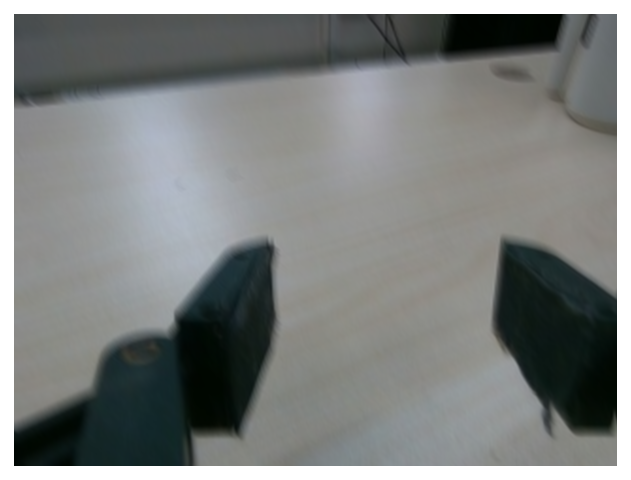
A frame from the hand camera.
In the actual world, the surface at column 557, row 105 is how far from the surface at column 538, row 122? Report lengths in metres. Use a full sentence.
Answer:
The surface at column 538, row 122 lies at a distance from the surface at column 557, row 105 of about 0.058 m.
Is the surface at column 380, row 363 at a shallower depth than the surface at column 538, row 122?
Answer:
yes
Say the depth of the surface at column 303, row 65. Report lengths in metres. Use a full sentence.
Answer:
In this image, the depth of the surface at column 303, row 65 is roughly 1.511 m.
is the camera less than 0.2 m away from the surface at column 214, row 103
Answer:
no
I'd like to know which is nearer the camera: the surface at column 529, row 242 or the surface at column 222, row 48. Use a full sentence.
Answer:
Of the surface at column 529, row 242 and the surface at column 222, row 48, the lower depth value goes to the surface at column 529, row 242.
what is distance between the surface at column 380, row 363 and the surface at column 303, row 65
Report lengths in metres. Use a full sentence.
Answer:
Between the surface at column 380, row 363 and the surface at column 303, row 65, the distance is 1.530 m.
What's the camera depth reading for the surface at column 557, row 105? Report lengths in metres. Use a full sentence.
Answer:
The camera is separated from the surface at column 557, row 105 by 0.365 m.
